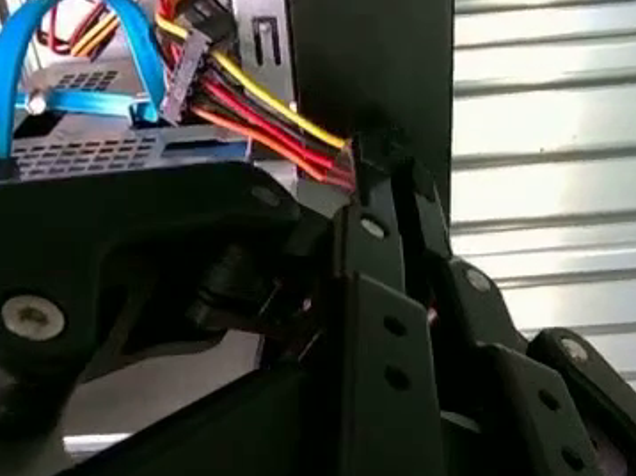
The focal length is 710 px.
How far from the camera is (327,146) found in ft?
0.54

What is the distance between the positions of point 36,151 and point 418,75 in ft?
0.47

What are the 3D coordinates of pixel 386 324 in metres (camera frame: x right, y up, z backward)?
(0.009, -0.012, -0.096)

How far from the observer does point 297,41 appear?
0.513ft

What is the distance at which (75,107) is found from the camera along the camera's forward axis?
264 millimetres

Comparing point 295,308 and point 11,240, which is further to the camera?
point 295,308

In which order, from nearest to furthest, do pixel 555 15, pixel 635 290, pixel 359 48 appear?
pixel 359 48 < pixel 555 15 < pixel 635 290

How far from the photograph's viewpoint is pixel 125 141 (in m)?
0.24

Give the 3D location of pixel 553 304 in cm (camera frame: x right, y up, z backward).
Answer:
(13.9, -3.9, -41.3)

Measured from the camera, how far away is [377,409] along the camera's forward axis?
0.259ft

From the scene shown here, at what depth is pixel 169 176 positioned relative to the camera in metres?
0.11

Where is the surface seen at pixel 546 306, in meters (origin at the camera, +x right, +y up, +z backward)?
(0.135, -0.041, -0.414)

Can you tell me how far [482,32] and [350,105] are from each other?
19.0 centimetres

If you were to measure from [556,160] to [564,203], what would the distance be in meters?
0.03

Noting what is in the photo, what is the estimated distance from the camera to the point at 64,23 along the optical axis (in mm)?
271

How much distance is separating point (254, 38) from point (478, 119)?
21.5cm

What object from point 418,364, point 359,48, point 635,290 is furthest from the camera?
point 635,290

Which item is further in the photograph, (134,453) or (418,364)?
(418,364)

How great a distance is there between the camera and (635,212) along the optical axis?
0.38m

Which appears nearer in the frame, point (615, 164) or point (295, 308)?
point (295, 308)

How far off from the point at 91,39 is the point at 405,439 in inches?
9.00

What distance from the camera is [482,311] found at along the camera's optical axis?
0.382ft
